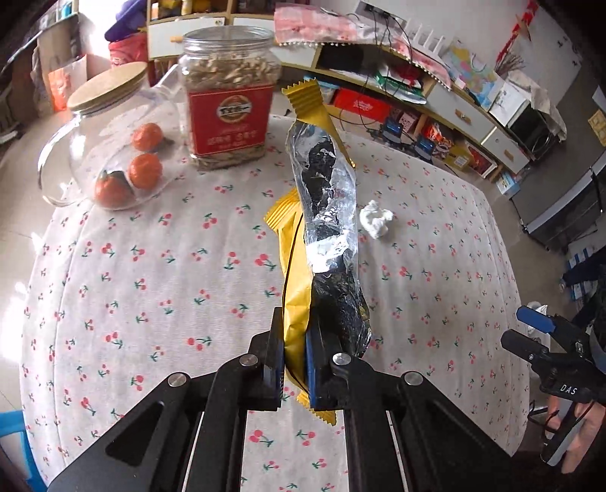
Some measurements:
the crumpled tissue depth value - 233 millimeters
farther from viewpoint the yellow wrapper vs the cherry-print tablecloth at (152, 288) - the cherry-print tablecloth
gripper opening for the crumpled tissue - 36 millimeters
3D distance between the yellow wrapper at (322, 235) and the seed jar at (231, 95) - 158 millimeters
